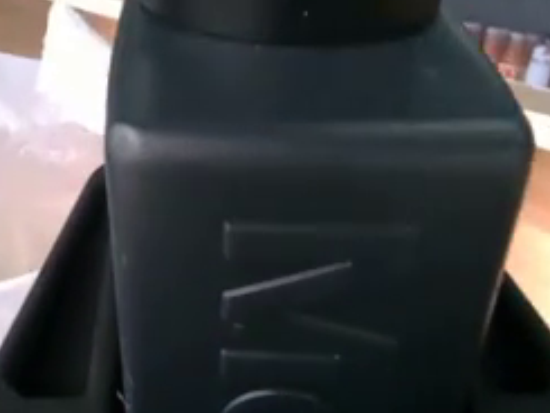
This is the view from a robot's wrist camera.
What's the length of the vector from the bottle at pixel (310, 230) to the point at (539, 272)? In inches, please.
About 20.5 inches
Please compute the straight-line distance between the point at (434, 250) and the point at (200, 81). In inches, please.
About 1.0 inches
